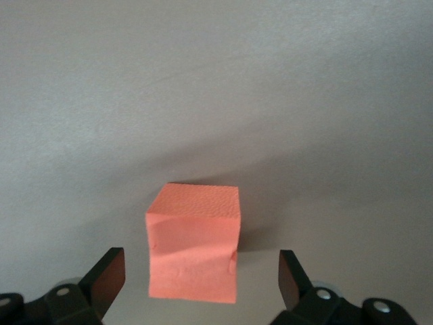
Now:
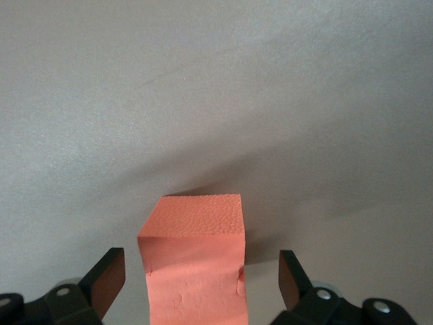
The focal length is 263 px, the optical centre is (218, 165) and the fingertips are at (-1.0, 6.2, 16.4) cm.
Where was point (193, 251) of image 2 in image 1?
[193, 231]
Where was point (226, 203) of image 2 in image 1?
[225, 193]
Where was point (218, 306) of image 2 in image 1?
[210, 281]
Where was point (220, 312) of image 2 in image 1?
[211, 287]
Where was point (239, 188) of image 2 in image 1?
[237, 182]
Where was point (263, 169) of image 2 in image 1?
[260, 166]
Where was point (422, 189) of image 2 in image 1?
[399, 197]
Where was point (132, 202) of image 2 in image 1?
[139, 185]
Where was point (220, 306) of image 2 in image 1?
[213, 281]
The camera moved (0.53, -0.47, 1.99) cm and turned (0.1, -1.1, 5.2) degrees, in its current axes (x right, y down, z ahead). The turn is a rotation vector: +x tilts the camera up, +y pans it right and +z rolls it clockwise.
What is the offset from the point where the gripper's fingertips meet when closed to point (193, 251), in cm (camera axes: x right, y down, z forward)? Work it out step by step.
Match in image 1: (193, 231)
Lens distortion: small
With the camera's turn undone = (193, 231) rotated by (-0.1, 1.1, -5.2) degrees = (204, 233)
Disparity in y = 233 - 251 = -18 px
Pixels from centre = 233 - 165 = 68 px
Depth = (focal length * move down - pixels from centre * move ahead) / disparity = (263 * (-0.47) - 68 * 1.99) / (-18) = (-123.61 - 135.32) / (-18) = -258.93 / (-18) = 14.4 cm
Right of the camera = (x - centre x) * depth / focal length = (193 - 218) * 14.4 / 263 = -1.4 cm
Down from the camera = (y - centre y) * depth / focal length = (251 - 165) * 14.4 / 263 = 4.7 cm
Offset = (right, down, depth) - fingertips = (-1.4, 4.7, 14.4) - (-1.0, 6.2, 16.4) = (-0.4, -1.5, -2.0) cm
Would the fingertips close on that exact spot? maybe
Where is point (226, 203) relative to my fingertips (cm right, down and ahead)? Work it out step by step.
Match in image 1: (225, 193)
Lens distortion: small
With the camera's turn undone = (225, 193) rotated by (-0.1, 1.1, -5.2) degrees = (233, 193)
Disparity in y = 193 - 203 = -10 px
Pixels from centre = 193 - 165 = 28 px
Depth = (focal length * move down - pixels from centre * move ahead) / disparity = (263 * (-0.47) - 28 * 1.99) / (-10) = (-123.61 - 55.72) / (-10) = -179.33 / (-10) = 17.9 cm
Right of the camera = (x - centre x) * depth / focal length = (226 - 218) * 17.9 / 263 = 0.5 cm
Down from the camera = (y - centre y) * depth / focal length = (203 - 165) * 17.9 / 263 = 2.6 cm
Offset = (right, down, depth) - fingertips = (0.5, 2.6, 17.9) - (-1.0, 6.2, 16.4) = (1.5, -3.6, 1.5) cm
Would the fingertips close on that exact spot? no
